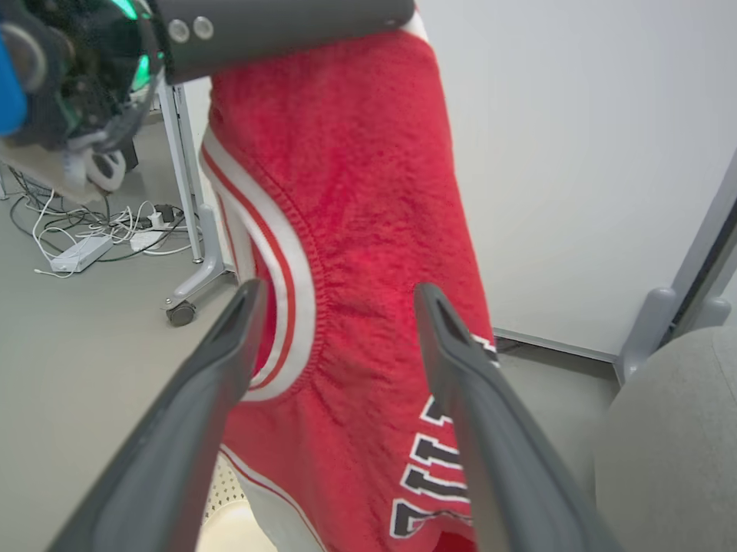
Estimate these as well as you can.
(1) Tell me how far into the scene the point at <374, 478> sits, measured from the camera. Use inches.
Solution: about 6.5 in
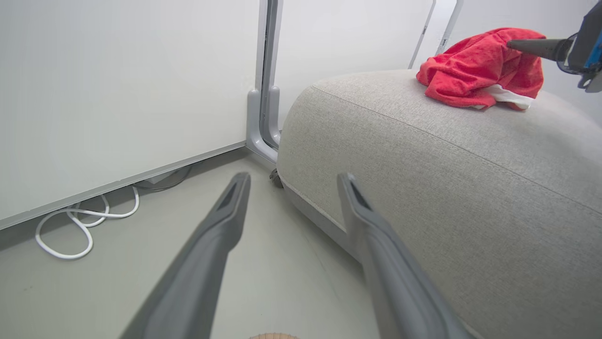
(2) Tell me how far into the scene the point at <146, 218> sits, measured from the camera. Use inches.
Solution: about 20.3 in
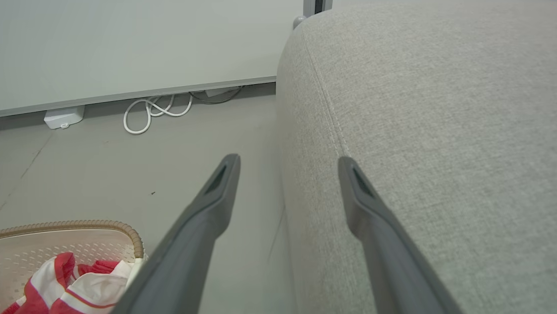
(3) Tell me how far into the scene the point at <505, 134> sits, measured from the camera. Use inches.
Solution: about 5.6 in
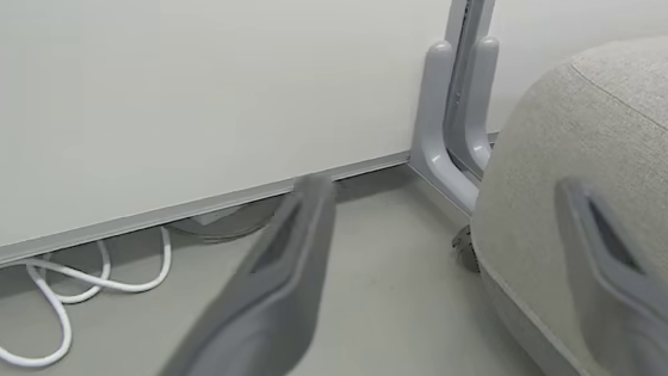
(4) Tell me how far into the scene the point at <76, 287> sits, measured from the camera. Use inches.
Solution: about 26.8 in
